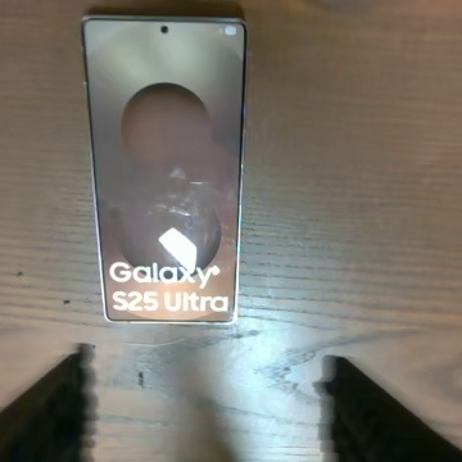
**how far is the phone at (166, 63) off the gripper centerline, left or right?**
left 0.024 m

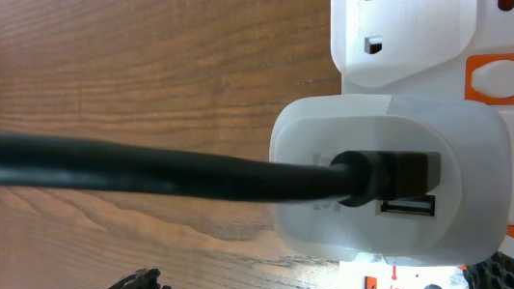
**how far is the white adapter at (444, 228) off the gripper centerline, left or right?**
right 0.035 m

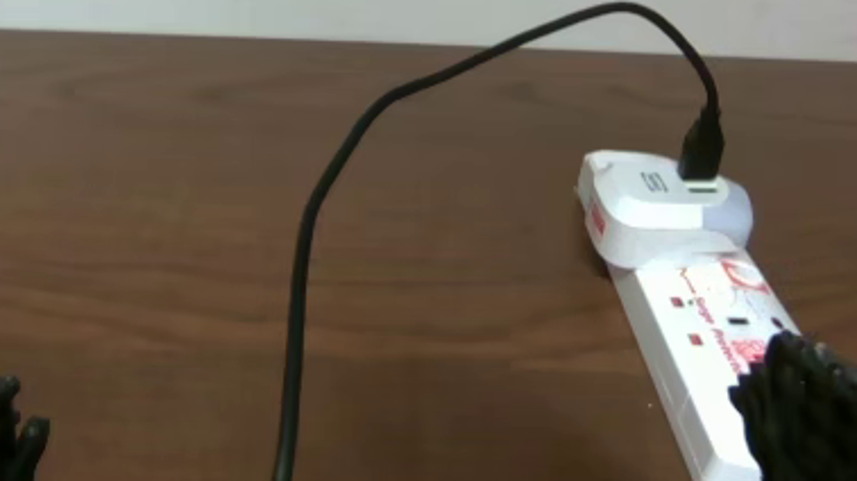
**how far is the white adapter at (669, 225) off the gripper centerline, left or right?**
right 0.138 m

